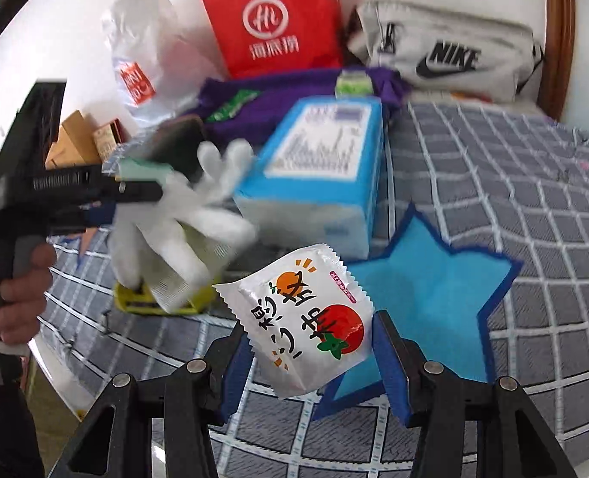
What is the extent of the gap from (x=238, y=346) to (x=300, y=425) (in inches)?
3.00

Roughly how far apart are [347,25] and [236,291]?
0.539 meters

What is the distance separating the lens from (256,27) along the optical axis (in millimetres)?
361

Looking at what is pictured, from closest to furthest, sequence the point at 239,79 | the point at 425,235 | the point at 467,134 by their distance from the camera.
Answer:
the point at 425,235
the point at 467,134
the point at 239,79

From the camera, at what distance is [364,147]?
17.8 cm

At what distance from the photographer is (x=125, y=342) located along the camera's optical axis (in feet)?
0.602

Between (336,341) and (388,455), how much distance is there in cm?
7.8

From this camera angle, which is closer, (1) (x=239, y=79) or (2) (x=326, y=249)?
(2) (x=326, y=249)

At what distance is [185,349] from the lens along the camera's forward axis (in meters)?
0.171

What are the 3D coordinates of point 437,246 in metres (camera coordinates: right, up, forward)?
(0.104, -0.005, 0.174)

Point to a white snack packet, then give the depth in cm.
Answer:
[306,321], 10.8 cm

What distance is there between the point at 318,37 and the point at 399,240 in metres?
0.393

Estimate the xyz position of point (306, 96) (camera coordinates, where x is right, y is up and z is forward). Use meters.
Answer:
(0.016, 0.235, 0.390)

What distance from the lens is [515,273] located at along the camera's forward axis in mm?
138

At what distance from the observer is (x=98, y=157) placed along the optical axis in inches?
31.27

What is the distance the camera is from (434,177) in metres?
0.220

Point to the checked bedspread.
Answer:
(567, 257)

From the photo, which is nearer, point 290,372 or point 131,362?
point 290,372

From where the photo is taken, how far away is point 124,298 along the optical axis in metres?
0.193
